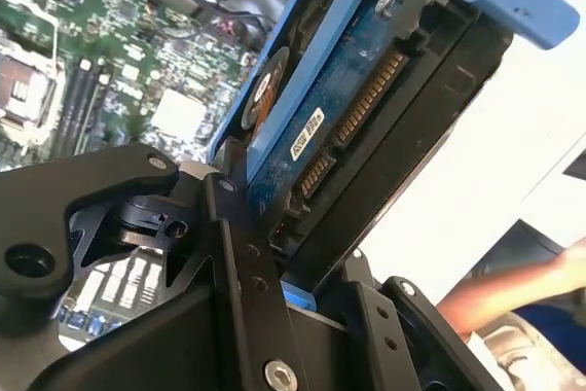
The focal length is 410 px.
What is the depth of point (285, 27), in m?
0.17
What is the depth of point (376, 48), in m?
0.10
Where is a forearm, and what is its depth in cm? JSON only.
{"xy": [479, 299], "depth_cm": 80.5}
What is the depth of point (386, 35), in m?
0.10
